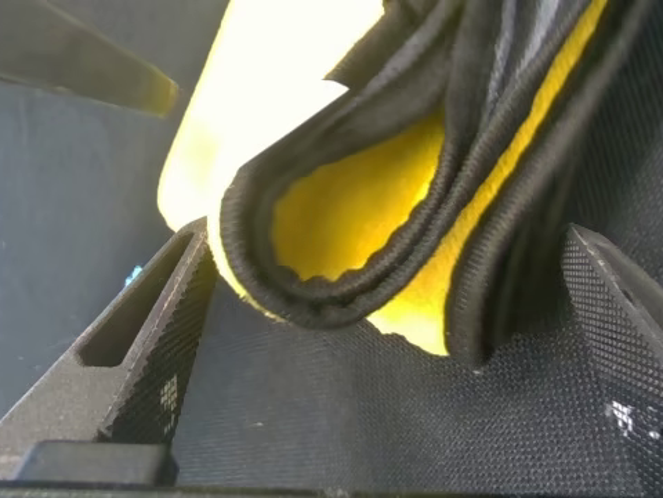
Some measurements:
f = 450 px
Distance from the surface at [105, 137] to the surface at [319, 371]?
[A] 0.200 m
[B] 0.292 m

A

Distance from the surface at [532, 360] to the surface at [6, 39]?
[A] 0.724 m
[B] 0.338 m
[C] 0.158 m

C

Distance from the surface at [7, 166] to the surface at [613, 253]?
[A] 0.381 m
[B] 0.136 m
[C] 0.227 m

A

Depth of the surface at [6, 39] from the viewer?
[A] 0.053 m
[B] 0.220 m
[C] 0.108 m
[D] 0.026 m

C

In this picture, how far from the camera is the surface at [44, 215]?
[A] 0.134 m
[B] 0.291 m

B

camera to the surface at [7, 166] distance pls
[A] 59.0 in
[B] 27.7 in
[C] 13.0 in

C

